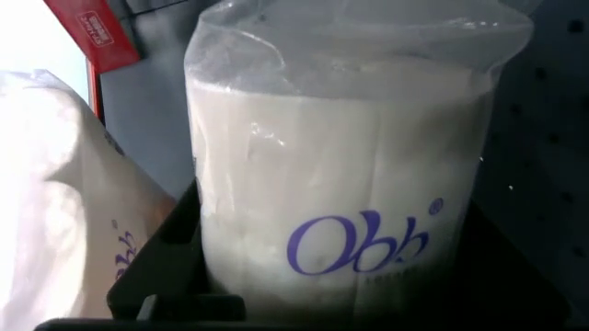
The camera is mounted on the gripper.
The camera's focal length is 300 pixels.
Prompt: Ranking the surface at [59, 207] and the surface at [174, 165] by distance from the camera, which comes out farther?
Response: the surface at [174, 165]

Prompt: How far off is the surface at [14, 178] from whoever took this picture?
Response: approx. 13.8 centimeters

Prompt: I'd like to know which is nearer the camera: the surface at [560, 214] or the surface at [46, 138].
Response: the surface at [46, 138]

Prompt: Which one is closer up, the surface at [84, 291] or the surface at [98, 226]?
Response: the surface at [84, 291]

